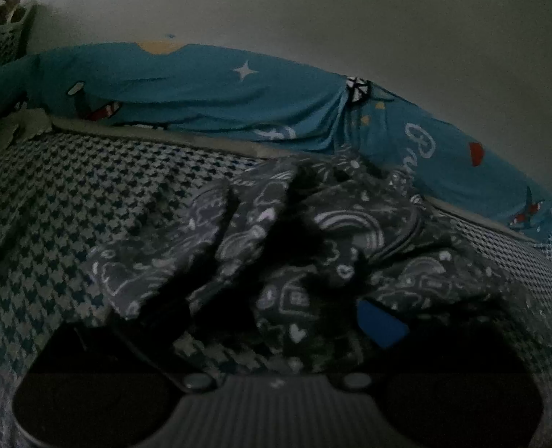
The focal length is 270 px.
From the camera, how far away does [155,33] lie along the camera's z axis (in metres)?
0.423

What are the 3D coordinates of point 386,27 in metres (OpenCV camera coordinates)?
(0.230, -0.416, 0.420)

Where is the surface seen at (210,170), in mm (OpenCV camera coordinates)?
(-96, -80, 387)

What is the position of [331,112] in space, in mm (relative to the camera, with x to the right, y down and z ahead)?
(99, -202, 452)

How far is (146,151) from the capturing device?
39.1 centimetres

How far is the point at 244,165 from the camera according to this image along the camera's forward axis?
0.420m

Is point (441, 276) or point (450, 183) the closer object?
point (441, 276)

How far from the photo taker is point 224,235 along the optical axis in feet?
0.685

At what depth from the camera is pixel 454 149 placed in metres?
0.484

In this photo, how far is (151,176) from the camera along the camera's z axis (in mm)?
341

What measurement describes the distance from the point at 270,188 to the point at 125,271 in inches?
5.24

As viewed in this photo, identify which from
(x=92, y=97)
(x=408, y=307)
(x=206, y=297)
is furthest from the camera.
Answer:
(x=92, y=97)

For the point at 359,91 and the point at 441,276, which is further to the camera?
the point at 359,91

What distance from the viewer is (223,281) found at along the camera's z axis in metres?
0.174

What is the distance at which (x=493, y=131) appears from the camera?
0.514 metres

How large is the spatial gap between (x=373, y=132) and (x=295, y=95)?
16.2 cm

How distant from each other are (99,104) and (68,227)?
321mm

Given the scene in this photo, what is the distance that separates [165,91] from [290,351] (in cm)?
46.9

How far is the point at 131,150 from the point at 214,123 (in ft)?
0.511

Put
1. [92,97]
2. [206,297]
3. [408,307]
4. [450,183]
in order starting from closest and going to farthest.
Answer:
[206,297] < [408,307] < [92,97] < [450,183]

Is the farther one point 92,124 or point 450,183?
point 450,183

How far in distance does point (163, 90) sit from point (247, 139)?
0.187 m

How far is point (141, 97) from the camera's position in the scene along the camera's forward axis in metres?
0.419
